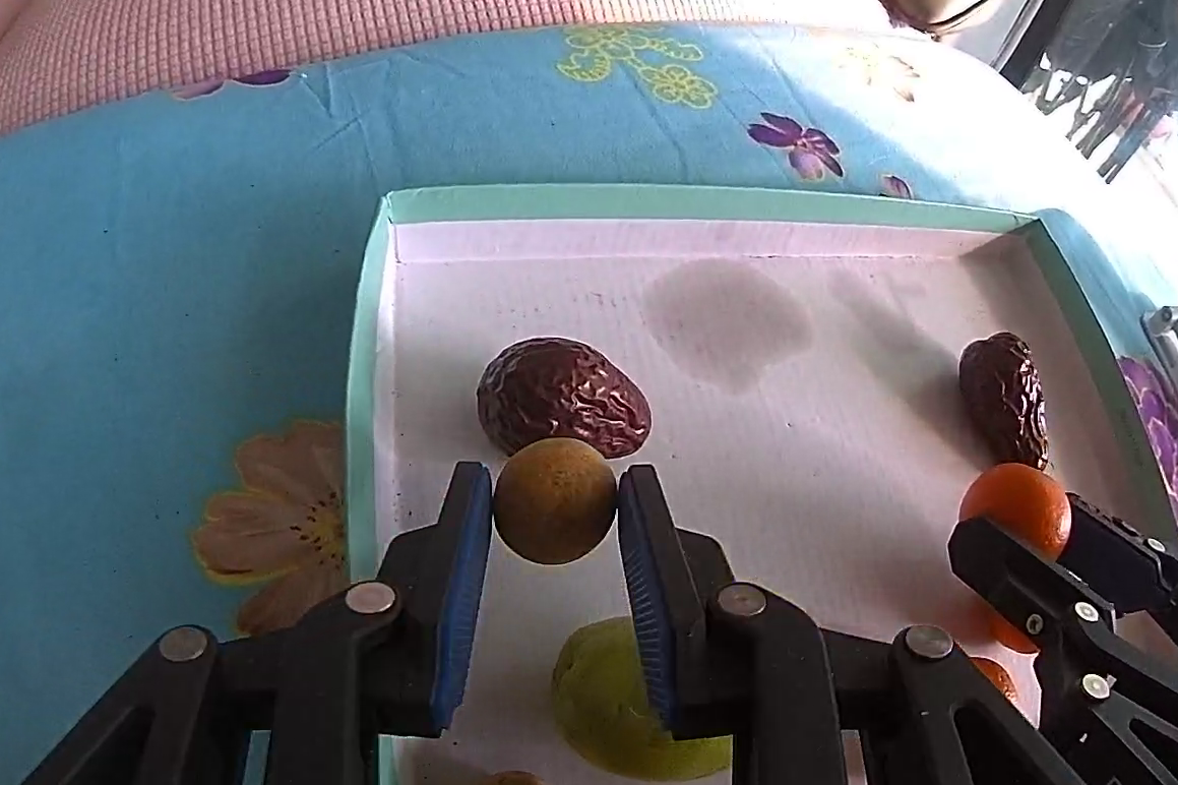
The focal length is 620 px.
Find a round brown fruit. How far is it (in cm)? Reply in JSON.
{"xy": [555, 512], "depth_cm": 11.7}
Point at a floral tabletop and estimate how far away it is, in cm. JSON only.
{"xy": [60, 333], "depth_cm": 16.7}
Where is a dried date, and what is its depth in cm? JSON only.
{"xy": [563, 396], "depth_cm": 14.6}
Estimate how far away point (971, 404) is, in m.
0.19
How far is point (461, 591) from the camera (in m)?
0.08
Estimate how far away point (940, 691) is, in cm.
5.3
